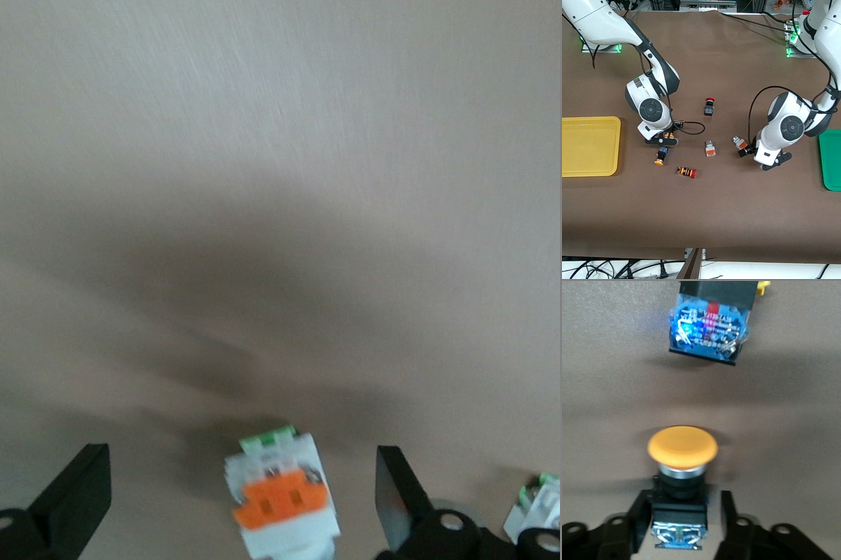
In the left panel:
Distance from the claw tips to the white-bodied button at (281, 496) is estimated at 2.4 cm.
